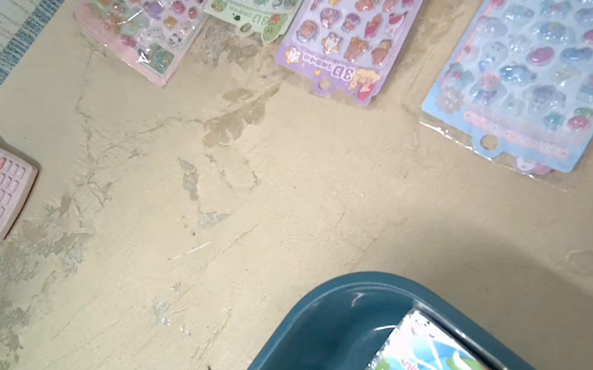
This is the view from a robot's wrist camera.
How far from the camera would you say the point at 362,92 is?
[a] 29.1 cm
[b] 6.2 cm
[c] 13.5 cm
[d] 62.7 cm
[a]
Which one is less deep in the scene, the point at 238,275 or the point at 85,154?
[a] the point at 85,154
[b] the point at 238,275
[b]
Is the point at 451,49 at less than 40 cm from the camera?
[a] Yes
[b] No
[a]
